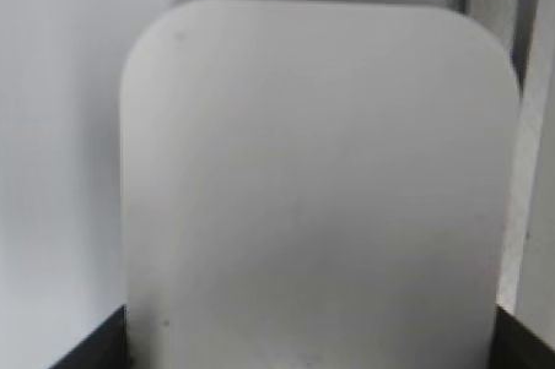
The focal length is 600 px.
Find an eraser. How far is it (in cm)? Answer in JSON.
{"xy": [307, 210], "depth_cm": 9.4}
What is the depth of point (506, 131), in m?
0.09
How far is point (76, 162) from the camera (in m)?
0.13
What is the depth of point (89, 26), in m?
0.12
